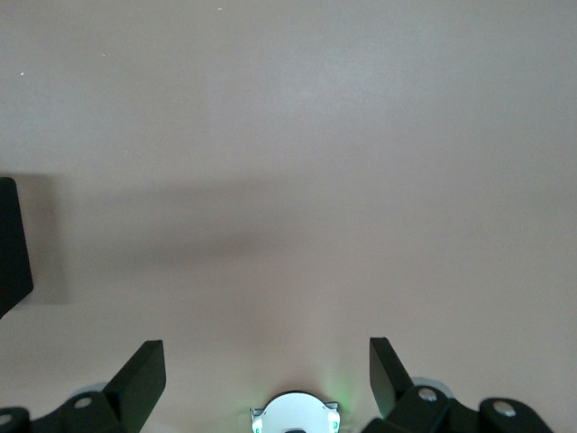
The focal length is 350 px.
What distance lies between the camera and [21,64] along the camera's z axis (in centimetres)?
57.0

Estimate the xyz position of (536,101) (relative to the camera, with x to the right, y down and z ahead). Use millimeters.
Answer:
(422, -200, 592)

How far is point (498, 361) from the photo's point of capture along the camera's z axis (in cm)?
72.4

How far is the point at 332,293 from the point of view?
0.68 metres

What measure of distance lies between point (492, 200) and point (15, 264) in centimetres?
86.7

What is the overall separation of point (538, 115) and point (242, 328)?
2.194ft

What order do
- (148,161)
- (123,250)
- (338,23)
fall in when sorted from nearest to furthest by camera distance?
(338,23), (148,161), (123,250)

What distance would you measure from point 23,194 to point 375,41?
0.67m

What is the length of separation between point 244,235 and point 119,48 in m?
0.38

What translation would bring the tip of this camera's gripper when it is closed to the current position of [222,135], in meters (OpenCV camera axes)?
(-0.107, -0.202, 0.438)

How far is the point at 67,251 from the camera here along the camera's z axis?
0.65 metres

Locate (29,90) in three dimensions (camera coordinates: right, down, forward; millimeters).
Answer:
(-439, -214, 580)

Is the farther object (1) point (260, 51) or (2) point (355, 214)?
(2) point (355, 214)

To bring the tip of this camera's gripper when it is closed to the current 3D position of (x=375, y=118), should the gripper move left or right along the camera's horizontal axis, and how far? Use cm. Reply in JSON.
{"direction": "right", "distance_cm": 15.6}

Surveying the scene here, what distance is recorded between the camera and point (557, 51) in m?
0.57

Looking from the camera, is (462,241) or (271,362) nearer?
(462,241)

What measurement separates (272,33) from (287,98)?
0.339 feet

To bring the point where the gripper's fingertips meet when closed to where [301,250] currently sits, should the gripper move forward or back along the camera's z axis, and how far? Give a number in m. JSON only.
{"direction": "forward", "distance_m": 0.493}

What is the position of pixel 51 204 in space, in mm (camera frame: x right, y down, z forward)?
(-435, -25, 629)

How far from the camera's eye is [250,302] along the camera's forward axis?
0.68 meters

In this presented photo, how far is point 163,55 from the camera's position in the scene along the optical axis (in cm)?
56.9

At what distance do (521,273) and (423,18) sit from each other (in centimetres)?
50.5

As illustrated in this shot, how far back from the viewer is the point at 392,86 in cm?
58.4

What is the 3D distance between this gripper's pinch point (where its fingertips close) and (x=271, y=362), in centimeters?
60.4

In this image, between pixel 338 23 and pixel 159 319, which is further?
pixel 159 319

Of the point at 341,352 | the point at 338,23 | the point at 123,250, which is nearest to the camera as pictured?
the point at 338,23

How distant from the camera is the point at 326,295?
681 millimetres
